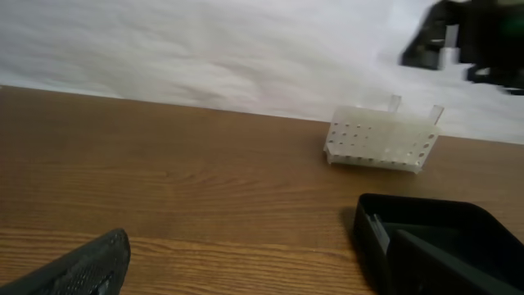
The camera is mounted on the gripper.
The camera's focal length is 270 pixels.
Input: Measured only along the gripper's pointing direction, how far away from the fingertips is the rack at (381,140)? In cm, please.
Output: 35.6 cm.
Input: How far to the left or right of where the gripper is pointing is the rack at (381,140)? In cm, please.
Output: Right by 20.8 cm.
Input: What is the Euclidean distance from the gripper fingertips to the tray at (409,203)? In cm, please.
Output: 32.6 cm.
